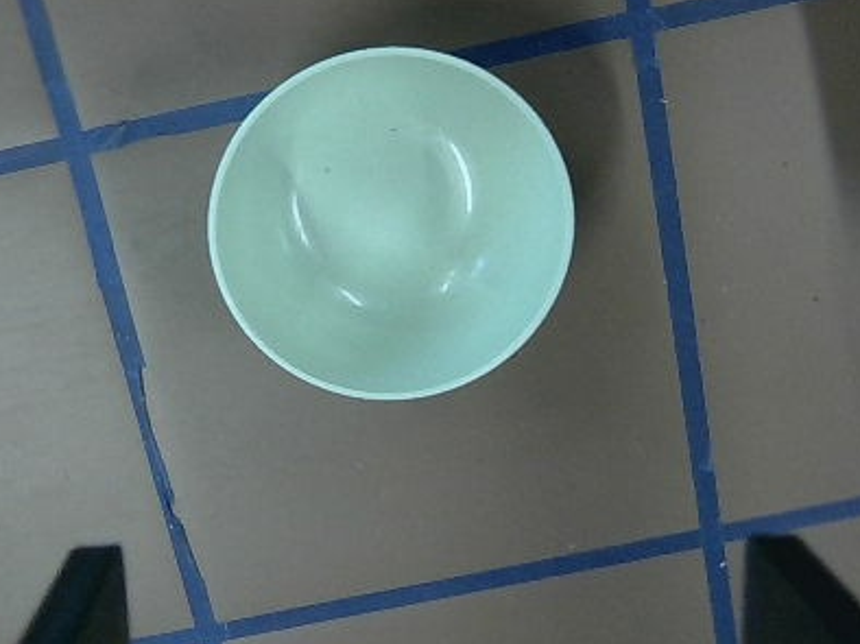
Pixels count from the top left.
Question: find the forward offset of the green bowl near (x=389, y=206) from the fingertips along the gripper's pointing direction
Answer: 27 cm.

